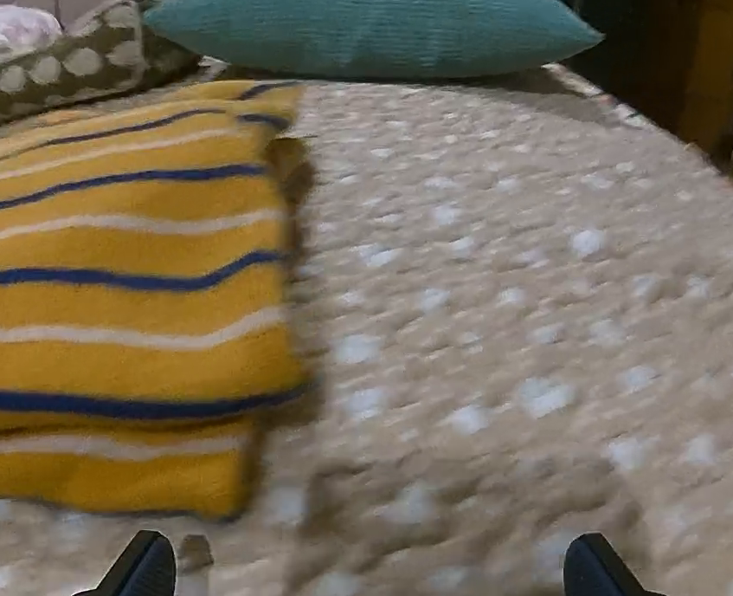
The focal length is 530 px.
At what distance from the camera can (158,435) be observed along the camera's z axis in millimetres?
127

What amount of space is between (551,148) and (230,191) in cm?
25.3

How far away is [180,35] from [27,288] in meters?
0.41

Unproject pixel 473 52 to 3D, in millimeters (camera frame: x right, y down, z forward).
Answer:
(96, -229, 446)

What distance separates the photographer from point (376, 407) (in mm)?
157

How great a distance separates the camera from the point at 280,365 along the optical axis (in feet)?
0.42

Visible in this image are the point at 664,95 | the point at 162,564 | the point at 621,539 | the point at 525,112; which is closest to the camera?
the point at 162,564

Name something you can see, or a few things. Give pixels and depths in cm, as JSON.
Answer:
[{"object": "sweater", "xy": [77, 304], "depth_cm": 13.6}]

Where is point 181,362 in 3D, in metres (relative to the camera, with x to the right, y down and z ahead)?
(-0.048, 0.016, 0.130)

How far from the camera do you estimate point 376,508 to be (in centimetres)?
12.9

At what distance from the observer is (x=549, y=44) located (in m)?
0.42

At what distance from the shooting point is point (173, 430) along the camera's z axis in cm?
12.8

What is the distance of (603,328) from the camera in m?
0.19

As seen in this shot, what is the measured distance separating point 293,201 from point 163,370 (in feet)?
0.51

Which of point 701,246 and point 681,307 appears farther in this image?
point 701,246

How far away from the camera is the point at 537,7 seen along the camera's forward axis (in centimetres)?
41.2

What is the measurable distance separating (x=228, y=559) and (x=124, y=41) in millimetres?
538

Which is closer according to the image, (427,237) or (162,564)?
(162,564)
